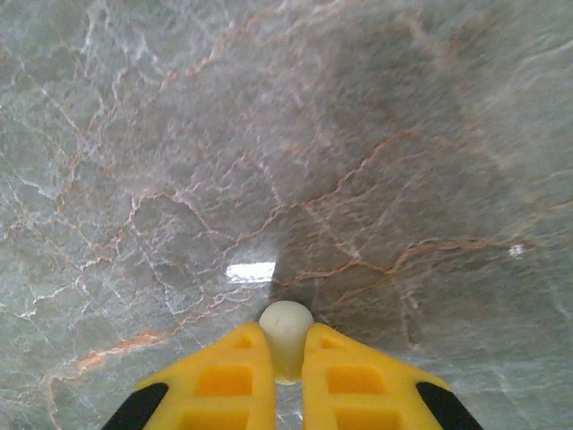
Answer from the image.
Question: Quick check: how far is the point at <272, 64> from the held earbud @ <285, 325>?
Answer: About 6.3 cm

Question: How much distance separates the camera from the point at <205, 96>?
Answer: About 8.3 cm

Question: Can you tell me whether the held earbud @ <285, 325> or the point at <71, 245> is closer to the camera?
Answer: The held earbud @ <285, 325>

